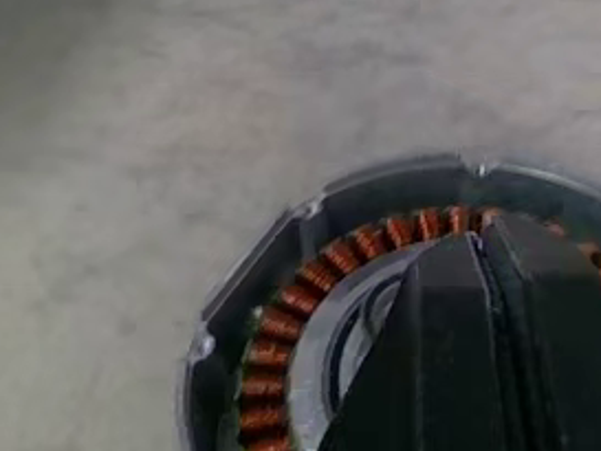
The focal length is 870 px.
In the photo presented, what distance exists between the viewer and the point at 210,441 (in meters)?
0.145

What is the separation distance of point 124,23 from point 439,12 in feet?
0.277

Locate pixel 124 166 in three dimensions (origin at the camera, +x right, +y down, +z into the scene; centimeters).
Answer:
(-4.0, -1.4, 20.6)

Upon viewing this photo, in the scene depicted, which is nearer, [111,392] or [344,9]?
[111,392]

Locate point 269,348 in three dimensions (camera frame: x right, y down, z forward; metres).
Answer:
(-0.005, 0.021, 0.153)

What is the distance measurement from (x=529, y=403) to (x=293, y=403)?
0.083 metres

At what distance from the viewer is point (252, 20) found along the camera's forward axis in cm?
23.5

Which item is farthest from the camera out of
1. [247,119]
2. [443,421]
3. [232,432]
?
[247,119]

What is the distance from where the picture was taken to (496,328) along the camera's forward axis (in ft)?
0.240

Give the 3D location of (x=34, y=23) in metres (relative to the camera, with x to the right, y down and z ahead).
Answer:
(-0.070, -0.054, 0.238)

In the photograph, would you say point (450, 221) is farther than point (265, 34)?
No

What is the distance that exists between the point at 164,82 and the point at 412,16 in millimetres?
68

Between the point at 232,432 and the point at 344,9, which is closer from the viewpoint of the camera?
the point at 232,432

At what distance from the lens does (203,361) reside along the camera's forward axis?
0.490 feet

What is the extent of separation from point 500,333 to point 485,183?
0.094m

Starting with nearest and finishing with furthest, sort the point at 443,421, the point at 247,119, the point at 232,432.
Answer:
the point at 443,421
the point at 232,432
the point at 247,119

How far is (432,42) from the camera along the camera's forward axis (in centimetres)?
22.6

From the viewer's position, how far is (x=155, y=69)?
226mm

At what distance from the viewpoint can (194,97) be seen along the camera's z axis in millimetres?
219

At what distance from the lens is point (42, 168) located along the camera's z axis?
208 mm

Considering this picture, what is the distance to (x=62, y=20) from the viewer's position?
9.39 inches

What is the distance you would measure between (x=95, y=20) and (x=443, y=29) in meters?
0.093
